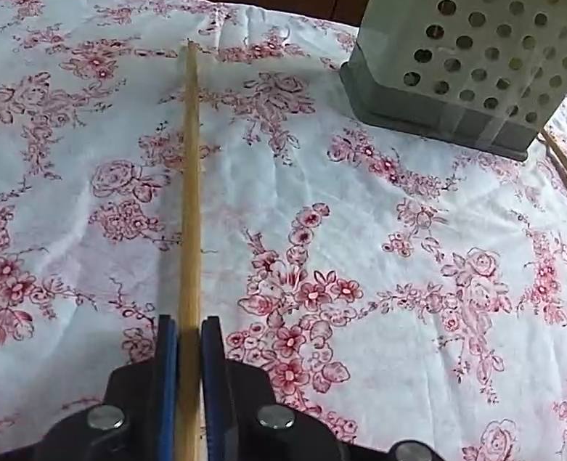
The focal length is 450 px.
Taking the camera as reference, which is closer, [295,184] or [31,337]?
[31,337]

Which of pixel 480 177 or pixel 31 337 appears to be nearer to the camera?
pixel 31 337

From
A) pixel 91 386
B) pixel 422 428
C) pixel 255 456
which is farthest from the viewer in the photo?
pixel 422 428

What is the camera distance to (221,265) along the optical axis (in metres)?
0.15

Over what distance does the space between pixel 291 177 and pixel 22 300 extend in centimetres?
11.4

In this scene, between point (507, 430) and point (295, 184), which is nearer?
point (507, 430)

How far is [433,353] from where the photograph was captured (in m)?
0.15

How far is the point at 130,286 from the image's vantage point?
0.435 ft

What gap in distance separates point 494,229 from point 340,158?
85 mm

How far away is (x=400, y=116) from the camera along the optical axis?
22.8cm

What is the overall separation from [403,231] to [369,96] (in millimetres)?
77

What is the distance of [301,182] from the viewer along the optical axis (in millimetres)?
185

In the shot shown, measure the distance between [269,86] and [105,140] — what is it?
9.2cm

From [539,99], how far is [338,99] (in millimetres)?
122

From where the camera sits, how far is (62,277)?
4.99 inches

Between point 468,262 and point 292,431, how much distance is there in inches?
5.40

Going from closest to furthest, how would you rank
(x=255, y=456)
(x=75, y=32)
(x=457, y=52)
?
(x=255, y=456) < (x=457, y=52) < (x=75, y=32)

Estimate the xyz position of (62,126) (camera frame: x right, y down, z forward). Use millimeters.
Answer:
(-92, -44, 168)

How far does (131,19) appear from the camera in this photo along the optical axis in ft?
0.79

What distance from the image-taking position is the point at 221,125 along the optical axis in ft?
0.64

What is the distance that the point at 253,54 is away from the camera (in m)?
0.24

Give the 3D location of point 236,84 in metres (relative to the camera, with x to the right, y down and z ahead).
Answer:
(-0.022, -0.074, 0.217)

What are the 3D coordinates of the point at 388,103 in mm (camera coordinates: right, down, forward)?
(56, -64, 220)
